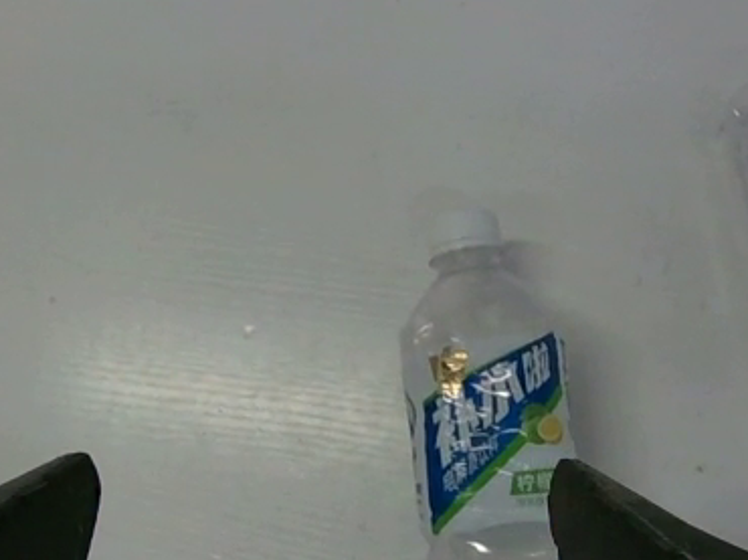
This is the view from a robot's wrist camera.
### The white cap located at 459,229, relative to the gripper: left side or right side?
Right.

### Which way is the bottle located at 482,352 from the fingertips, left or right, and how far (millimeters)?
54 mm to the right.

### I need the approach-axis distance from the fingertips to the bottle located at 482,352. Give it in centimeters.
11.4 cm.

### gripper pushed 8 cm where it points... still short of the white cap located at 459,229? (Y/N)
Y.

